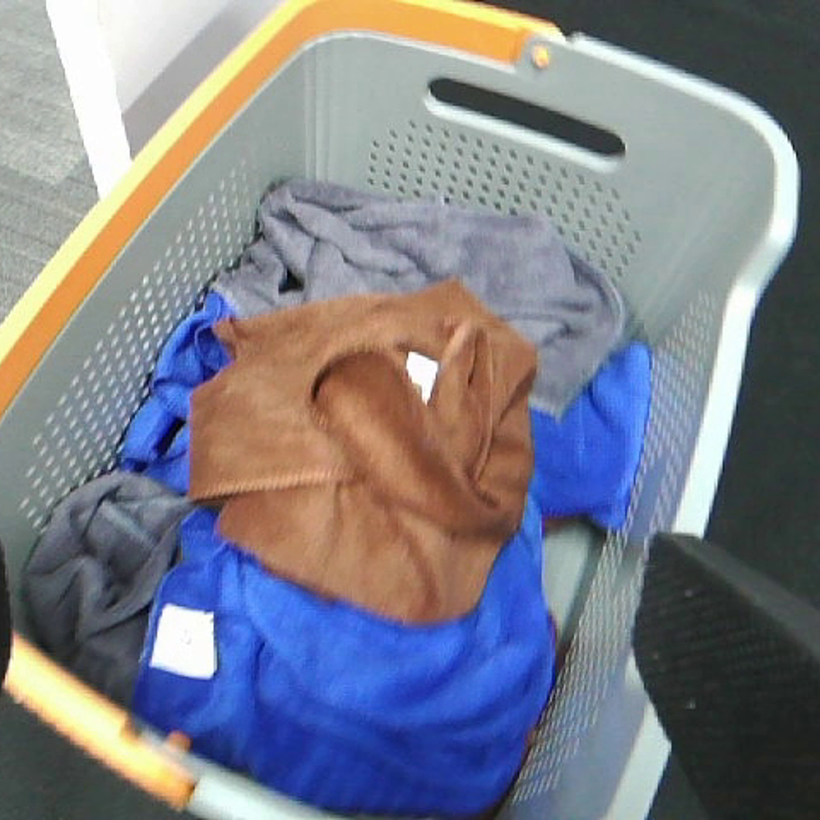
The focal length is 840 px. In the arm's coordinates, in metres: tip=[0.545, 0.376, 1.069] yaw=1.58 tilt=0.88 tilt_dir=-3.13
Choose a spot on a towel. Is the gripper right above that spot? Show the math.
Towel: at (364, 443)
Going straight down, the gripper lands at: (308, 771)
Error right in the image ~ 0.023 m
Error up in the image ~ 0.128 m
Image right, in the arm's axes = (cos(yaw), sin(yaw)) = (cos(1.58), sin(1.58)) = (-0.009, 1.000)
Image up, in the arm's axes = (-sin(yaw), cos(yaw)) = (-1.000, -0.009)
Move = error right * image right + error up * image up = 0.023 * (-0.009, 1.000) + 0.128 * (-1.000, -0.009) = (-0.128, 0.022) m
Target = tip + move = (0.545, 0.376) + (-0.128, 0.022) = (0.417, 0.398) m
Distance to move = sqrt((-0.128)**2 + 0.022**2) = 0.130 m
Lined up (within 0.02 m)? 0.130 >= 0.02, so no
